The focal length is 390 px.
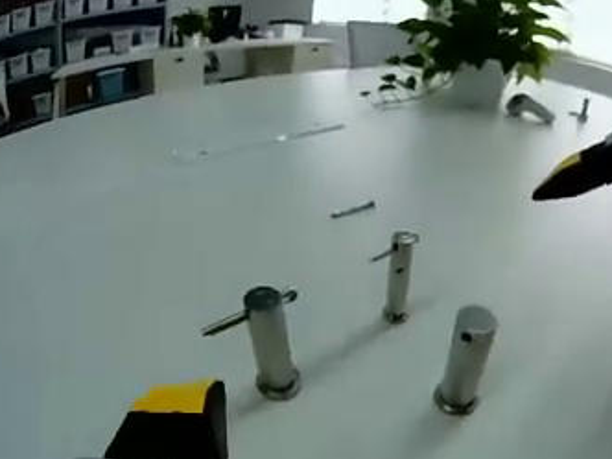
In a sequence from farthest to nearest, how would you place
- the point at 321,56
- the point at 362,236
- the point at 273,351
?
1. the point at 321,56
2. the point at 362,236
3. the point at 273,351

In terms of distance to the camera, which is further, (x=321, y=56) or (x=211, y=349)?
(x=321, y=56)

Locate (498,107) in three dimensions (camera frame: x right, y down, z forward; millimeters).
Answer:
(478, -315, 868)

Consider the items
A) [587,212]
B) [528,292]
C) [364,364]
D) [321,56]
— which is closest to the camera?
[364,364]

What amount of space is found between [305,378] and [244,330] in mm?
56

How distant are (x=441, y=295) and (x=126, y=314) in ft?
0.772

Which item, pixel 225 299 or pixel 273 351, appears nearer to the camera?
pixel 273 351

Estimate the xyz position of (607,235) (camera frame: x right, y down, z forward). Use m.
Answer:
(0.320, 0.009, 0.328)

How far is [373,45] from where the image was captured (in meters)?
1.629

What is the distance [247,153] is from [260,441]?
0.421 metres

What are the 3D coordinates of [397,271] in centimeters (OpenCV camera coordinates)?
(5.5, 2.6, 23.1)

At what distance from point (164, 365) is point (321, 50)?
3381 mm

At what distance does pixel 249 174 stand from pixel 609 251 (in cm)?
41.7

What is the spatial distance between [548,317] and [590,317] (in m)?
0.038

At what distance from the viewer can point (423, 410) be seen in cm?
19.0

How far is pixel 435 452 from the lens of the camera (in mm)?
165

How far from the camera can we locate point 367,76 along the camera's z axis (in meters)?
1.208

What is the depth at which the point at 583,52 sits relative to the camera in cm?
179.1

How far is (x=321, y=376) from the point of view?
0.216 metres

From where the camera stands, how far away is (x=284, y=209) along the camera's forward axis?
1.293 feet

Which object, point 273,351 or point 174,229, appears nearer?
point 273,351

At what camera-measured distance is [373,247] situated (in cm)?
33.1

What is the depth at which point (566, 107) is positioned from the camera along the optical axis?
3.157ft
